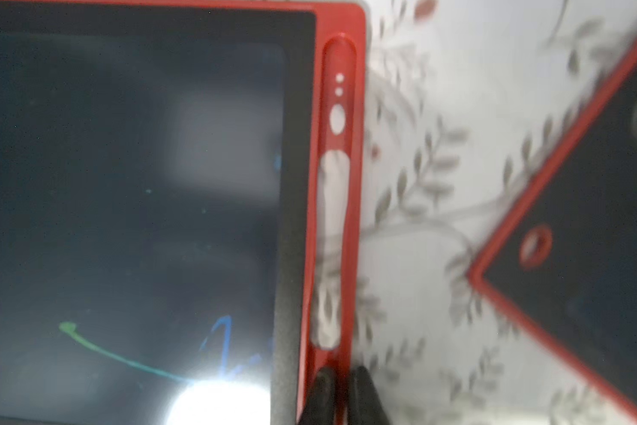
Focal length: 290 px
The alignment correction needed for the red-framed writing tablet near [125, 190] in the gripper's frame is 2.8 in to the left and 2.2 in up.
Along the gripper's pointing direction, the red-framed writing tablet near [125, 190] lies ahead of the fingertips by 0.9 in.
